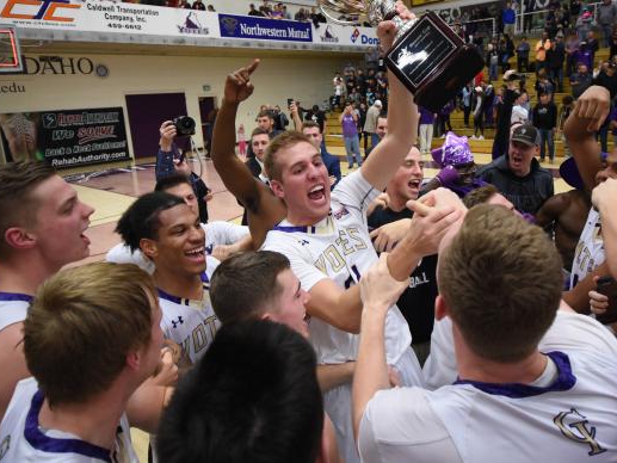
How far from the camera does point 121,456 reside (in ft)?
4.36

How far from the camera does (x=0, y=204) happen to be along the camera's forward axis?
1.74 meters

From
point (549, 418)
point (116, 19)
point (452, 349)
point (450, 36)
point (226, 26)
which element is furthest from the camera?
point (226, 26)

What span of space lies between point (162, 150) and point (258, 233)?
1727 millimetres

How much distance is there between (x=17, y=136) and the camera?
15.8 m

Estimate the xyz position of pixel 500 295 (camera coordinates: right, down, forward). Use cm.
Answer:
(45, 15, 109)

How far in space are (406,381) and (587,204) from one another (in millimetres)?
2222

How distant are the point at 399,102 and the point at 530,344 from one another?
1.53 metres

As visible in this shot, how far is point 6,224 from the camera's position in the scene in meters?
1.73

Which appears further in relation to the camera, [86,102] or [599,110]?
[86,102]

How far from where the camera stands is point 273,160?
94.5 inches

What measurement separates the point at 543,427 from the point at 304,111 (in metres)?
23.3

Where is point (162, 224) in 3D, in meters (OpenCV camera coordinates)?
(-0.71, -0.03, 2.23)

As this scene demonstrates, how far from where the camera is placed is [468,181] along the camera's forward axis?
399 centimetres

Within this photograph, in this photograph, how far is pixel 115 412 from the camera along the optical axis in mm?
1252

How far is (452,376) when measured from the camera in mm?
1564

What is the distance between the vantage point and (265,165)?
2.47 meters

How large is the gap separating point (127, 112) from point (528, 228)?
65.7 feet

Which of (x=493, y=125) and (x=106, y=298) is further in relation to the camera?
(x=493, y=125)

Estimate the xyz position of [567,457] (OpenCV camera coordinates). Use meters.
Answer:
(0.61, 0.54, 1.10)

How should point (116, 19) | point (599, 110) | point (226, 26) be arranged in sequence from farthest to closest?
point (226, 26) → point (116, 19) → point (599, 110)

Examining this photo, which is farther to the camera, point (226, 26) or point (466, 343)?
point (226, 26)

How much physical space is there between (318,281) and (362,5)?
5.87ft
